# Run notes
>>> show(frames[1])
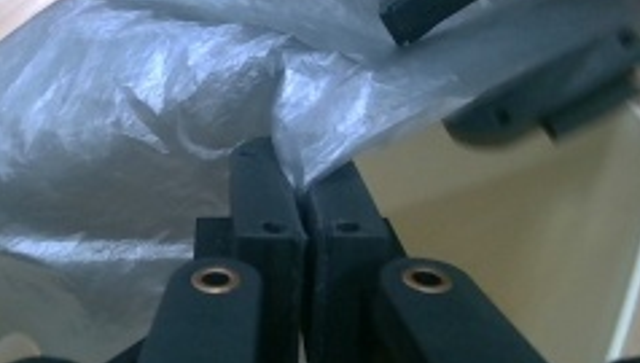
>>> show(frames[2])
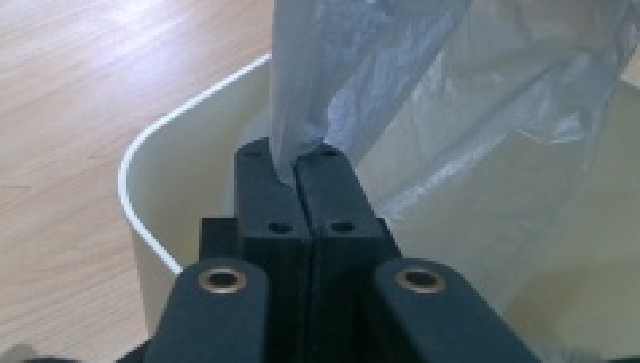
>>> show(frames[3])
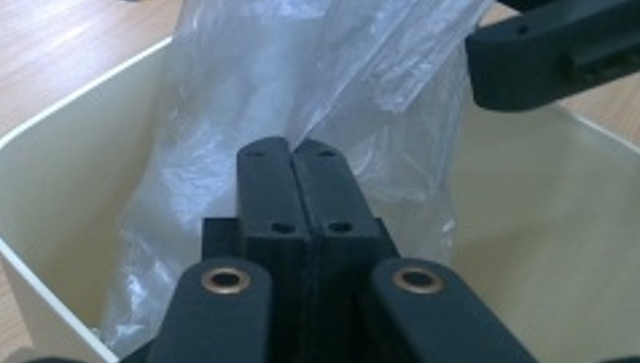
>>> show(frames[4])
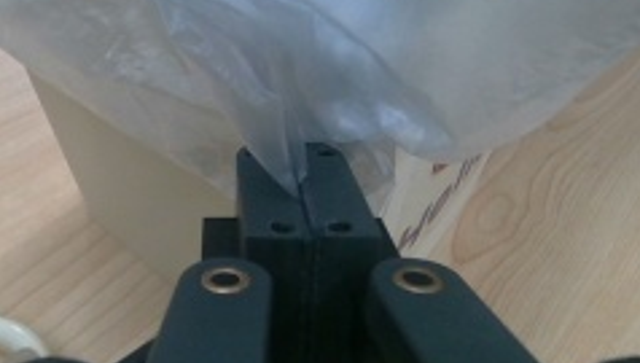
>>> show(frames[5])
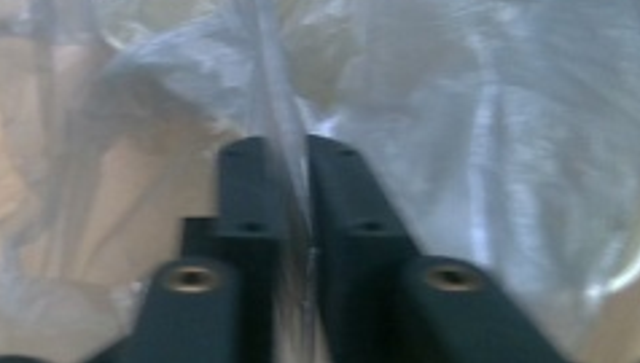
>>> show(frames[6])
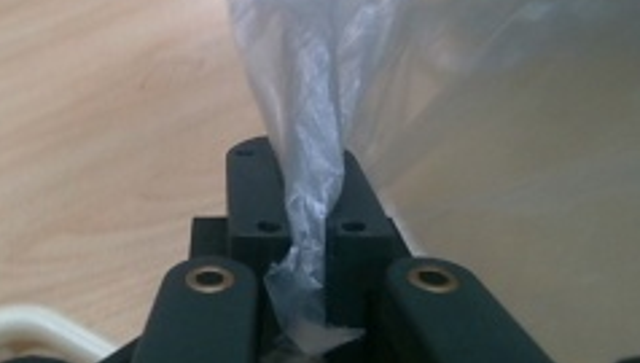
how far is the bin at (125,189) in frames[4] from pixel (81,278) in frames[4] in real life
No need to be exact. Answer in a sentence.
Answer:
I get 2 in.
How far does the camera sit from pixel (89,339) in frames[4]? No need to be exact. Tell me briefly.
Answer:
Close to 8 in.
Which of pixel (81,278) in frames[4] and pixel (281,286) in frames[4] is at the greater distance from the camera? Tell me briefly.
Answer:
Pixel (81,278) in frames[4], by depth.
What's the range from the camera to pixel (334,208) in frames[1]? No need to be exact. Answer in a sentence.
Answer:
It's about 3 in away.
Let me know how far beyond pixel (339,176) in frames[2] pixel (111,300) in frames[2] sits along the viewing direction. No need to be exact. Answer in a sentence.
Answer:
I'd say 7 in.
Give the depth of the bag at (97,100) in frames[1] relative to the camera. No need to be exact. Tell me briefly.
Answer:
Maybe 4 in.
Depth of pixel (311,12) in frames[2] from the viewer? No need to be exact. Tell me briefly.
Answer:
Maybe 4 in.
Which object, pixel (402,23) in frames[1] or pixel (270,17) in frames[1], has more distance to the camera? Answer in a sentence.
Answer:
Pixel (402,23) in frames[1] sits farther back.
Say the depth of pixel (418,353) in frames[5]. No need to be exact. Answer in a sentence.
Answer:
I'd say 3 in.
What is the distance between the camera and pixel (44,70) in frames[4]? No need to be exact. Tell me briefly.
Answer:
About 5 in.
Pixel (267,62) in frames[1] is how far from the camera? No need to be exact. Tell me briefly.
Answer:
Somewhere near 4 in.
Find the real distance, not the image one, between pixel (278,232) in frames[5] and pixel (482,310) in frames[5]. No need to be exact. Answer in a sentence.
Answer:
It's about 1 in.
